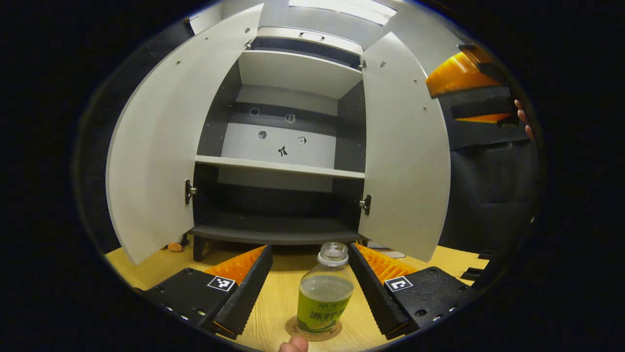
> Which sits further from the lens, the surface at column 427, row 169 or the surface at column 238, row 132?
surface at column 238, row 132
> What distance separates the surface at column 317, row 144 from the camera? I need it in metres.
0.657
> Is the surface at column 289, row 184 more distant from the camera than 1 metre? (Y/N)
N.
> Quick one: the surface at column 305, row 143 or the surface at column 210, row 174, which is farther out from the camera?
surface at column 305, row 143
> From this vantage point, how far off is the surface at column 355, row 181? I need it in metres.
0.486
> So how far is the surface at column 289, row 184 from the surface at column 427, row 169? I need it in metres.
0.484
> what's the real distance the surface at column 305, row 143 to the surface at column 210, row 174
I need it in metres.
0.395
